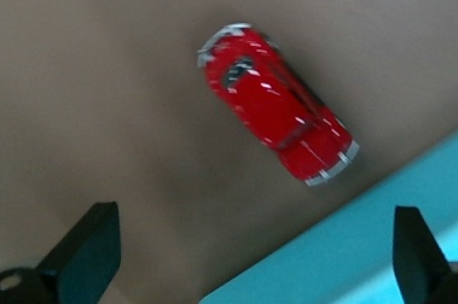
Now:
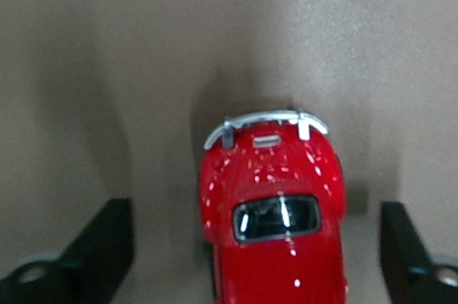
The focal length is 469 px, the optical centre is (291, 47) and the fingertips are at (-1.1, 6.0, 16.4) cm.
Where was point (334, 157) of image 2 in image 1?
[257, 35]
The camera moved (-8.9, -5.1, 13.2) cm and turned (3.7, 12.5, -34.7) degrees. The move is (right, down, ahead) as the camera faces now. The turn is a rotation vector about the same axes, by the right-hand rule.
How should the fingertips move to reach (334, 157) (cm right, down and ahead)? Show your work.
In image 1: (257, 35)
Lens distortion: small
Corrected for the turn = (257, 35) rotated by (-3.7, -12.5, 34.7) degrees = (162, 15)
Disparity in x = 162 − 334 = -172 px
Pixels from centre = 162 − 291 = -129 px
Depth = (focal length × move right − pixels from centre × move ahead) ÷ disparity = (469 × (-8.9) − (-129) × 13.2) ÷ (-172) = (-4174.1 − (-1702.8)) ÷ (-172) = -2471.3 ÷ (-172) = 14.4 cm
Right of the camera = (x − centre x) × depth ÷ focal length = (334 − 291) × 14.4 ÷ 469 = 1.3 cm
Down from the camera = (y − centre y) × depth ÷ focal length = (157 − 47) × 14.4 ÷ 469 = 3.4 cm
Offset = (right, down, depth) − fingertips = (1.3, 3.4, 14.4) − (-1.1, 6.0, 16.4) = (2.4, -2.6, -2.0) cm
Would the fingertips close on that exact spot? no
